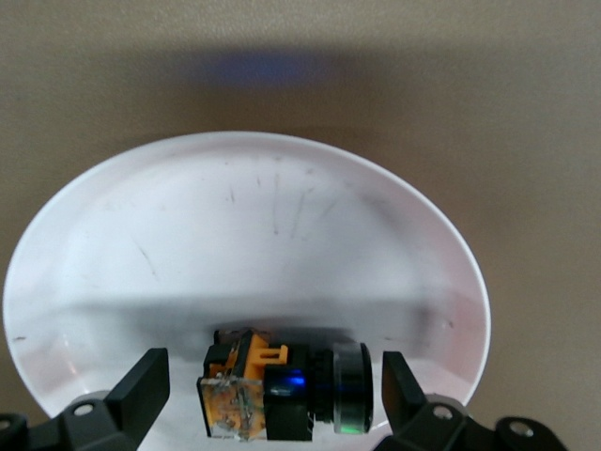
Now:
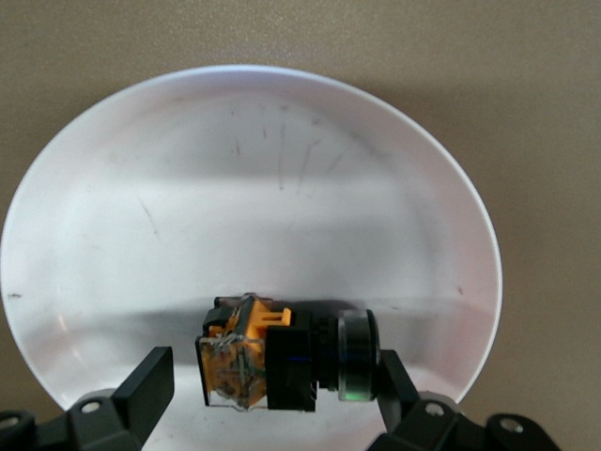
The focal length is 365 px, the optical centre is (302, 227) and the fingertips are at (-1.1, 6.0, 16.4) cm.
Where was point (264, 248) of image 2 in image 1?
[260, 286]
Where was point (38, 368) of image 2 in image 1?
[41, 396]
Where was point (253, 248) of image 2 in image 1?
[249, 286]
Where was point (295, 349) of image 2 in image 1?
[292, 385]
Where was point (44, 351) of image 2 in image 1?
[50, 385]
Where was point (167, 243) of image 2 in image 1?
[165, 283]
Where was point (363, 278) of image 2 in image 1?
[358, 311]
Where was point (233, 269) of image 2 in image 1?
[230, 305]
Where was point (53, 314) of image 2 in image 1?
[58, 350]
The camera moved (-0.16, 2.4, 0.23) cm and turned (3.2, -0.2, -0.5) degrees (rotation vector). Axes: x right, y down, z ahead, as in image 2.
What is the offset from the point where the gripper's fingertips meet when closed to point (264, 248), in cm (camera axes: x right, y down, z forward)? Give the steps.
Match in image 1: (260, 286)
Lens distortion: small
Corrected for the turn = (260, 286) rotated by (-3.2, 0.2, 0.5) degrees = (260, 307)
Shift in y = 307 - 248 = 59 px
Pixels from centre = 307 - 227 = 80 px
Depth = (focal length · move down - pixels from centre · move ahead) / shift = (365 · 2.4 - 80 · 0.23) / 59 = (876 - 18.4) / 59 = 857.6 / 59 = 14.5 cm
Right of the camera = (x - centre x) · depth / focal length = (264 - 302) · 14.5 / 365 = -1.5 cm
Down from the camera = (y - centre y) · depth / focal length = (248 - 227) · 14.5 / 365 = 0.8 cm
Offset = (right, down, depth) - fingertips = (-1.5, 0.8, 14.5) - (-1.1, 6.0, 16.4) = (-0.4, -5.2, -1.9) cm
Between the fingers? no
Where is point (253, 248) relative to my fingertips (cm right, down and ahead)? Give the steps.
Match in image 1: (249, 286)
Lens distortion: small
Corrected for the turn = (249, 286) rotated by (-3.2, 0.2, 0.5) degrees = (249, 307)
Shift in y = 307 - 248 = 59 px
Pixels from centre = 307 - 227 = 80 px
Depth = (focal length · move down - pixels from centre · move ahead) / shift = (365 · 2.4 - 80 · 0.23) / 59 = (876 - 18.4) / 59 = 857.6 / 59 = 14.5 cm
Right of the camera = (x - centre x) · depth / focal length = (253 - 302) · 14.5 / 365 = -1.9 cm
Down from the camera = (y - centre y) · depth / focal length = (248 - 227) · 14.5 / 365 = 0.8 cm
Offset = (right, down, depth) - fingertips = (-1.9, 0.8, 14.5) - (-1.1, 6.0, 16.4) = (-0.8, -5.2, -1.9) cm
Between the fingers? no
